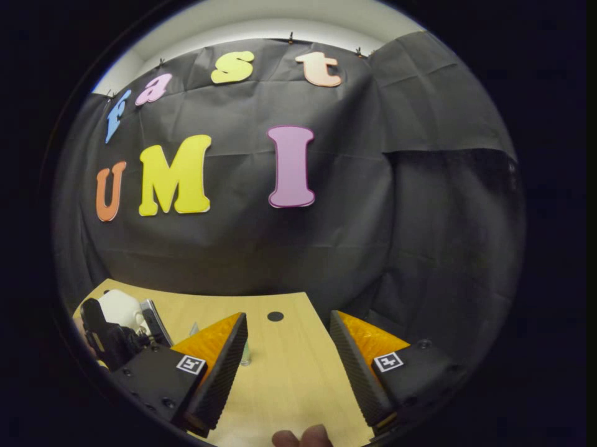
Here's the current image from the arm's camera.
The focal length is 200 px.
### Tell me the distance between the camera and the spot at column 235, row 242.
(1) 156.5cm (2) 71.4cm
2

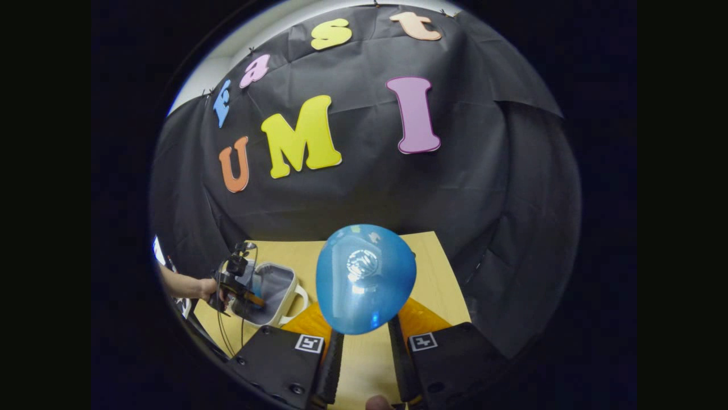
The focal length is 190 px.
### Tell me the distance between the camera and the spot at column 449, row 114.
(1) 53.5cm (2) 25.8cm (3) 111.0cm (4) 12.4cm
1

